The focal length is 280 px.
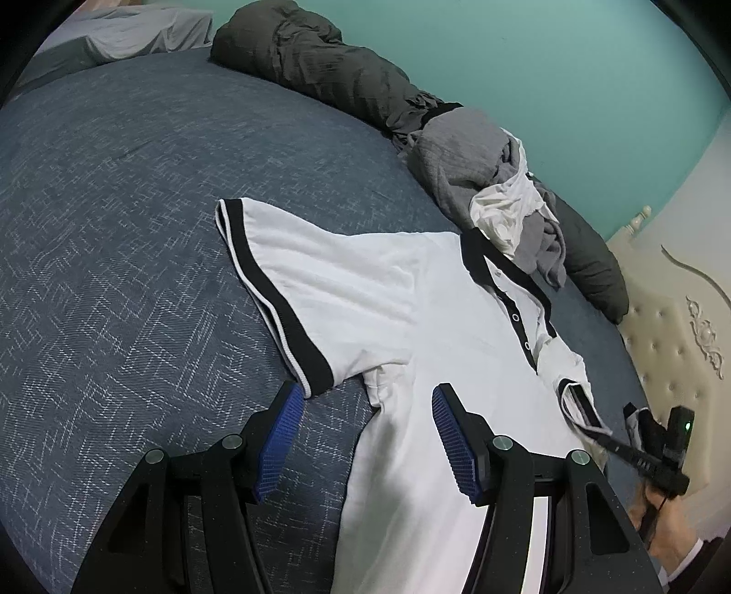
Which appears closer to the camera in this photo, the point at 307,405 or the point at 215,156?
the point at 307,405

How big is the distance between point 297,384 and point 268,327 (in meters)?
0.067

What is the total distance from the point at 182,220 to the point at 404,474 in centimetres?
23.0

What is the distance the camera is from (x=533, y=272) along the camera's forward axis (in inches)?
23.81

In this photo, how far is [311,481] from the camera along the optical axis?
12.8cm

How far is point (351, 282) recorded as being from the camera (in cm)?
21.5

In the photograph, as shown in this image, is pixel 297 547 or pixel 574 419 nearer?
pixel 297 547

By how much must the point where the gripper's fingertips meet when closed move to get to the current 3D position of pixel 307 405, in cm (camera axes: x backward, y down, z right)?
(-2.2, 1.8, -3.1)

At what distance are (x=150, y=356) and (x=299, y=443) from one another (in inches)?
3.63

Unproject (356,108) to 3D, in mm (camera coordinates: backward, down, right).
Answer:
(-552, -487, -16)

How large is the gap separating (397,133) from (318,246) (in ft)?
1.751

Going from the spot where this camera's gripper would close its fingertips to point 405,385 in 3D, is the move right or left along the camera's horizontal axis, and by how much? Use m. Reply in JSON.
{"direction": "right", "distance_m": 0.029}

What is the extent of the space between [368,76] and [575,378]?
2.517 feet

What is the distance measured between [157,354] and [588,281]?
1.146 m

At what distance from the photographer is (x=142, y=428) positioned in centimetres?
9.5

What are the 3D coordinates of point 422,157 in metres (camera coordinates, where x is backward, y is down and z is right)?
(-0.477, -0.296, 0.113)

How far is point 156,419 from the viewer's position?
0.102 metres

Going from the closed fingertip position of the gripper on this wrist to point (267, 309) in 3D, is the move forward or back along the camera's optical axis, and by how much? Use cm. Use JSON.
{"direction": "forward", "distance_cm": 3.6}

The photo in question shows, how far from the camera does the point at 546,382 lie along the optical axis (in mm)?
312

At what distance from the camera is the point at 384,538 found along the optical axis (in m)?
0.117

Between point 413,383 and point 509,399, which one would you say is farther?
point 509,399

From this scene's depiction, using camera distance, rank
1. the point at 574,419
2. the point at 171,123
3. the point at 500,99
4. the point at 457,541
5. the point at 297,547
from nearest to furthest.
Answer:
the point at 297,547, the point at 457,541, the point at 171,123, the point at 574,419, the point at 500,99

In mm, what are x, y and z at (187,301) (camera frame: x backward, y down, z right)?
(-145, -6, -104)

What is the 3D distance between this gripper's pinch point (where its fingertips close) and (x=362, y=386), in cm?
5.3

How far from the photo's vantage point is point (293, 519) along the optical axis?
0.111 m

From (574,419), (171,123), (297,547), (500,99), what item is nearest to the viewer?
(297,547)

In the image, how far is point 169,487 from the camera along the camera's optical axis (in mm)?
52
